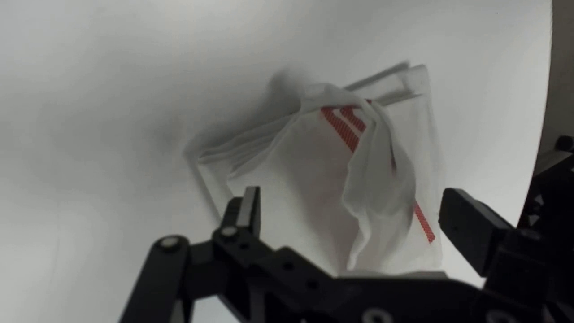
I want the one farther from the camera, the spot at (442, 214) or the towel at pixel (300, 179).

The towel at pixel (300, 179).

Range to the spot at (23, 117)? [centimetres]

About 20.1 cm.

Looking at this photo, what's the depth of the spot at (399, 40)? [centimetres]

About 23.2 cm.

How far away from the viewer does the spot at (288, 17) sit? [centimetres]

About 21.4 cm.

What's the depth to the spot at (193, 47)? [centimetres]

About 20.8 cm.

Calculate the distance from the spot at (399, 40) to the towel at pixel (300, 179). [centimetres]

About 12.1 cm.

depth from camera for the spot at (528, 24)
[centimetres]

About 24.4 cm.

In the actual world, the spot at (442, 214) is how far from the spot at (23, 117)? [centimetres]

About 24.6 cm.

